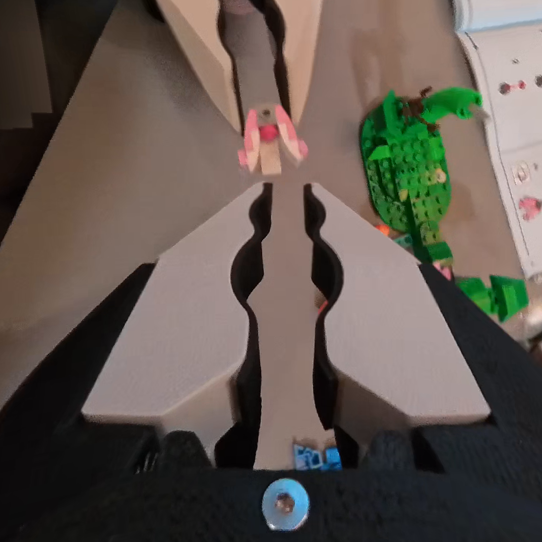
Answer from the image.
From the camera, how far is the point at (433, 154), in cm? 27.2
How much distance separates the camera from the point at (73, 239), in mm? 237
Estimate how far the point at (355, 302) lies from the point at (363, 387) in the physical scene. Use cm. 2.0
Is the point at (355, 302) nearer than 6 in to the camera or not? Yes.
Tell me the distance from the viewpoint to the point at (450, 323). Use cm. 8.0
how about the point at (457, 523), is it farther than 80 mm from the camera No.
